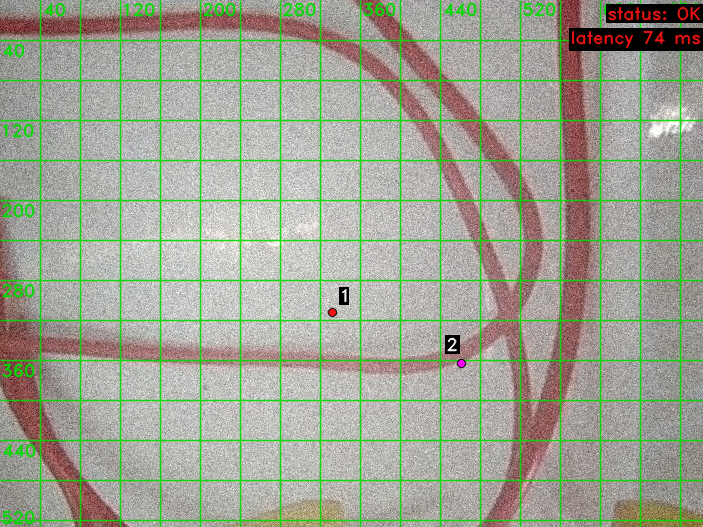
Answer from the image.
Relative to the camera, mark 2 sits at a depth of 174 mm.
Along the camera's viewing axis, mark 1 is 176 mm out.
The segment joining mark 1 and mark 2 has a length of 27 mm.
